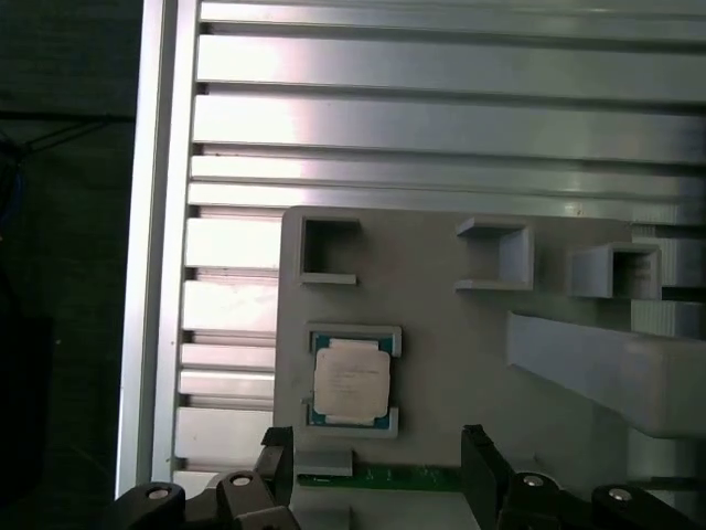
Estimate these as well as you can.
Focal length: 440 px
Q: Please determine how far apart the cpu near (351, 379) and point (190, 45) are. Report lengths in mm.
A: 235 millimetres
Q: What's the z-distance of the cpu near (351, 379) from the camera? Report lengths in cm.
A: 25.3 centimetres
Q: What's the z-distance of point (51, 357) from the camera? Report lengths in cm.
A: 112.7 centimetres
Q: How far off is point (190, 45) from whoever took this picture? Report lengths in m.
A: 0.282 metres
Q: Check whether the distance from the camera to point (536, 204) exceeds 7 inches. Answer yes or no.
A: Yes
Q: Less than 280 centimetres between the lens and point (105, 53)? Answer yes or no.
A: Yes
